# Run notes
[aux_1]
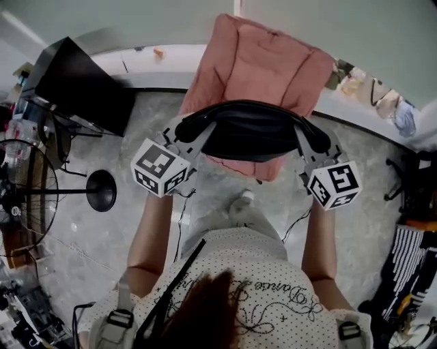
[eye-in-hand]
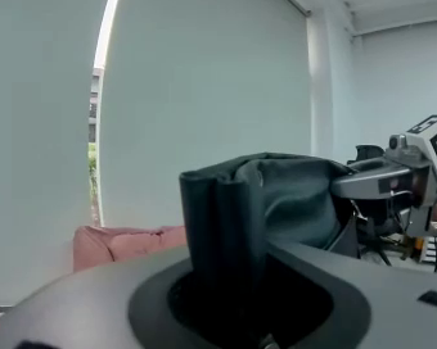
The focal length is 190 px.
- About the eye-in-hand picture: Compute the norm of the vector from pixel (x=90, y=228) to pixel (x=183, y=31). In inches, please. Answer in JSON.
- {"answer_in": 38.3}
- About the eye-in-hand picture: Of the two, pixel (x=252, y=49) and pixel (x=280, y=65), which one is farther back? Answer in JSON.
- {"answer": "pixel (x=280, y=65)"}
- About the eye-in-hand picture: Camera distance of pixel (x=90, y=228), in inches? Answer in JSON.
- {"answer_in": 25.2}
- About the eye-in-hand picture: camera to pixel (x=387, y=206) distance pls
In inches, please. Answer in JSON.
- {"answer_in": 8.3}
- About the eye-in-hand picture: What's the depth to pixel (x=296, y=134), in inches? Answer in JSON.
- {"answer_in": 58.4}
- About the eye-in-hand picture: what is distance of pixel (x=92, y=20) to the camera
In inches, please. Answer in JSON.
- {"answer_in": 23.0}
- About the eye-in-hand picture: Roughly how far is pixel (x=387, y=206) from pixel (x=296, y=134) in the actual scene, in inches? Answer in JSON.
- {"answer_in": 54.6}
